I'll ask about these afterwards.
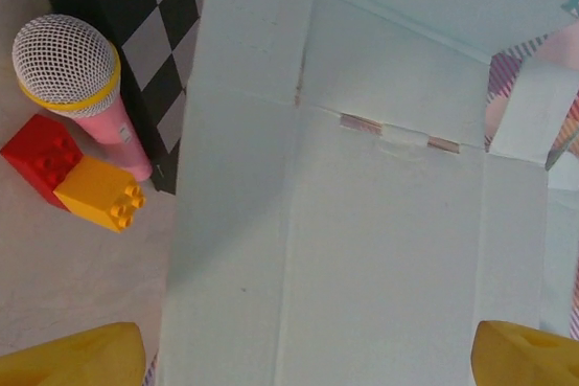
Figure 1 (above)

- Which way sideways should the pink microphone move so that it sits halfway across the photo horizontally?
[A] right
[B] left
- [A]
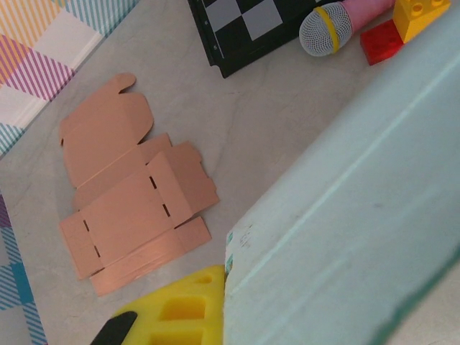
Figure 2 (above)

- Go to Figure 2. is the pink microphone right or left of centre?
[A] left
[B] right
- [B]
